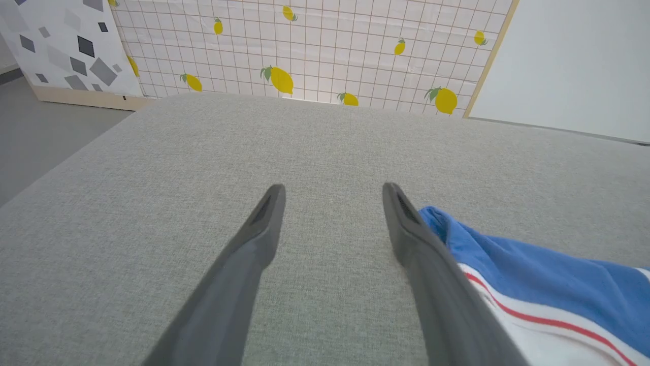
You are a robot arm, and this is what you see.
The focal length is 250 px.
From the viewpoint of this photo, the lemon-patterned panel at column 304, row 46 is 815 mm away.
The depth of the surface at column 363, row 332 is 149 mm.
The distance from the camera to the surface at column 225, row 87 is 935 mm.
